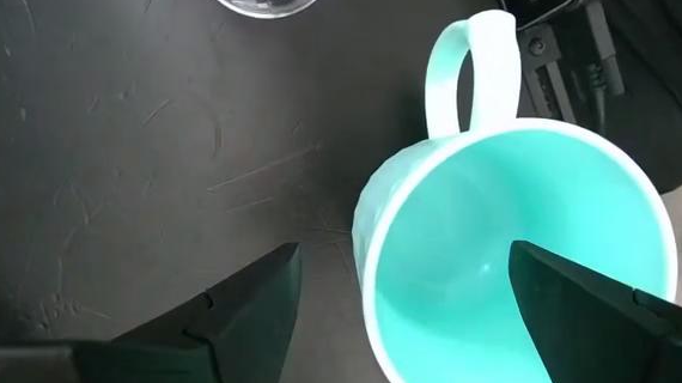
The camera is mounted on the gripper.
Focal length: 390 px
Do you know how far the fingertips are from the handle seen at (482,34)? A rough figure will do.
approx. 7 centimeters
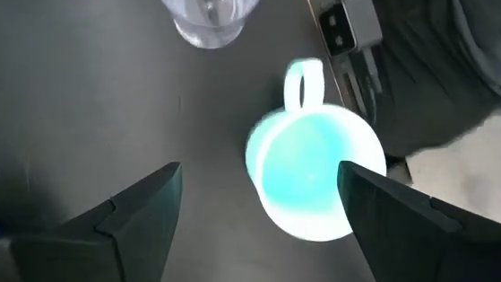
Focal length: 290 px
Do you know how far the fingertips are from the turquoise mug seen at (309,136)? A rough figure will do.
approx. 18 centimeters
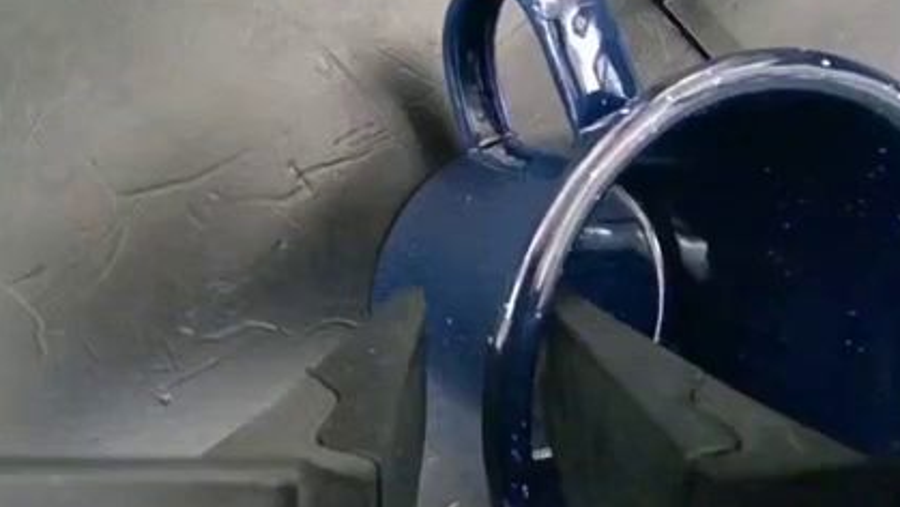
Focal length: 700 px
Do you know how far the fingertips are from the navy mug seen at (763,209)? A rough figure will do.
approx. 8 centimeters
